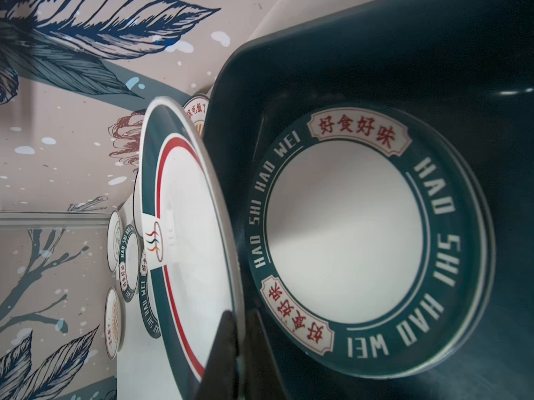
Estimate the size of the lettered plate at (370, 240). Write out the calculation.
Physical size: about 16.1 cm
Edges: (349, 374), (390, 108)
Size in pixels = sqrt((390 - 349)^2 + (374 - 108)^2) = 269 px
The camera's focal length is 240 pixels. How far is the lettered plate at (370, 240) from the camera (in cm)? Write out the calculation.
Distance from the camera = focal length * physical size / size in pixels = 240 * 16.1 / 269 = 14.4 cm
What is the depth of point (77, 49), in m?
0.318
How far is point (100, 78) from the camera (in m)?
0.362
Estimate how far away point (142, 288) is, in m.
0.523
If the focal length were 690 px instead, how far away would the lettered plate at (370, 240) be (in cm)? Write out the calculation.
Distance from the camera = focal length * physical size / size in pixels = 690 * 16.1 / 269 = 41.3 cm
